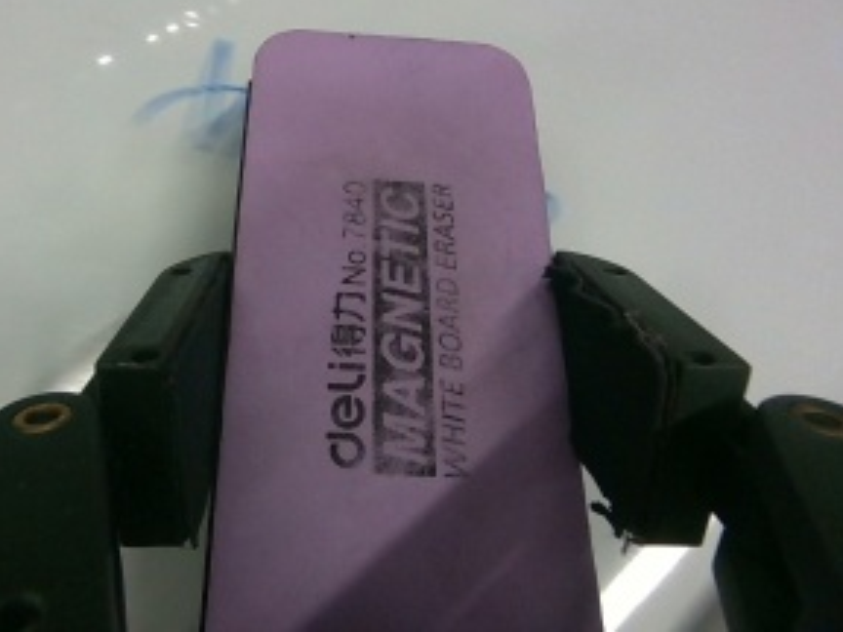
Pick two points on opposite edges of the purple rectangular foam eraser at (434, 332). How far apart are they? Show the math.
Real size ≈ 4.4 cm
Edge pixels: (232, 332), (557, 332)
Size in the image = 557 − 232 = 325 px
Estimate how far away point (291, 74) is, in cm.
10.1
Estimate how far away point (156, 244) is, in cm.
12.8
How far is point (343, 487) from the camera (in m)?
0.08
